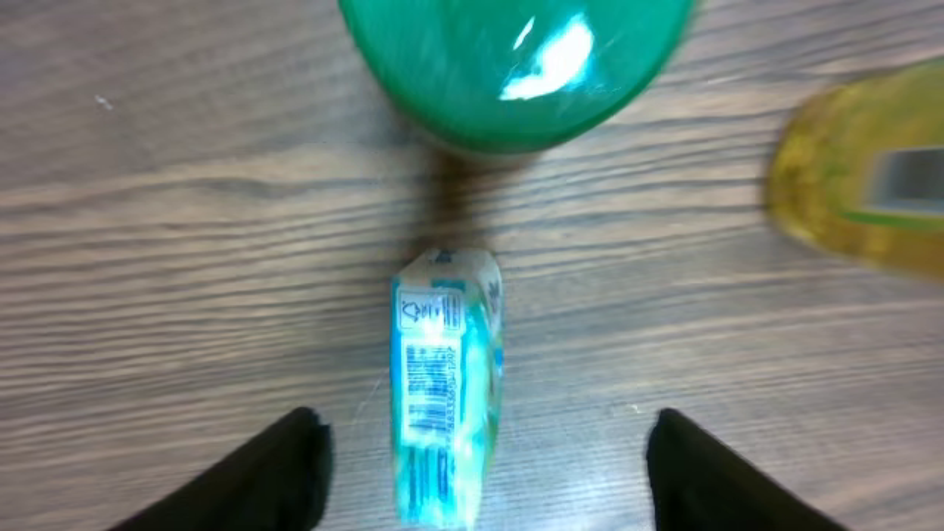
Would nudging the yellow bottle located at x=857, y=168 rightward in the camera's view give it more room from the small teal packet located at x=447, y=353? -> yes
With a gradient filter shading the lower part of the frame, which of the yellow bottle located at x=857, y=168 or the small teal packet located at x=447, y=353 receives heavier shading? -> the small teal packet
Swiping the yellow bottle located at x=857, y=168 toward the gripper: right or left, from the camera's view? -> left
